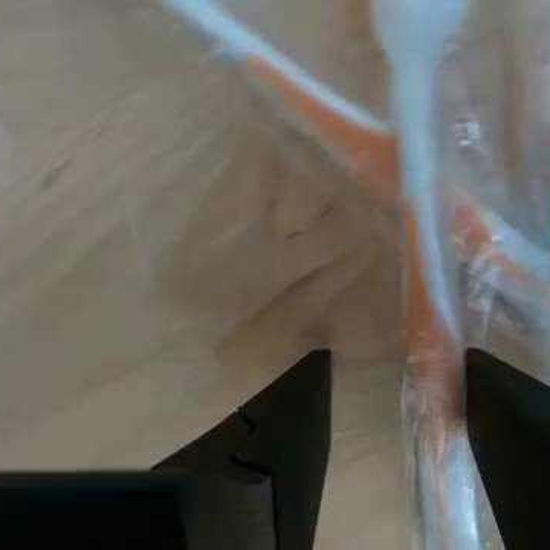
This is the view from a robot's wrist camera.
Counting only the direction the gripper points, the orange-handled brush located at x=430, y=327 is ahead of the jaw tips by 0.3 in.
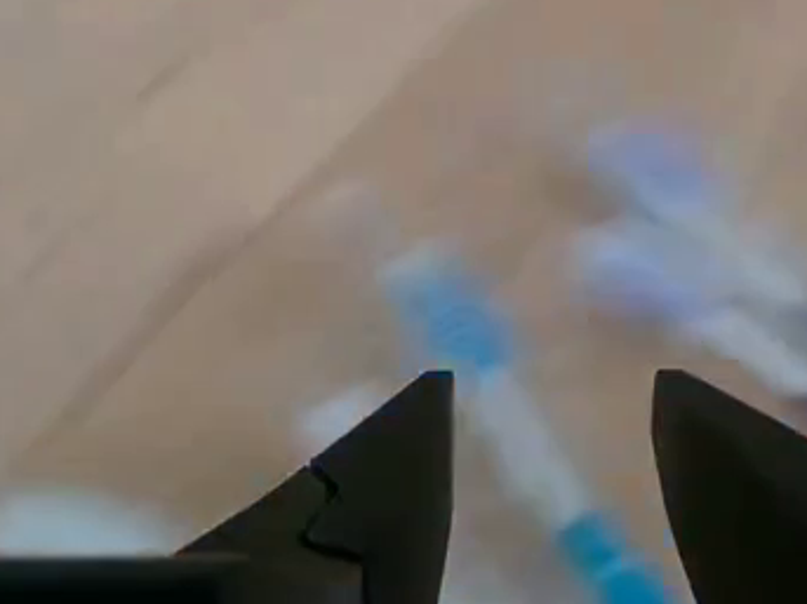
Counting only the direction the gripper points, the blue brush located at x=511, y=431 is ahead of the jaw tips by 2.0 in.
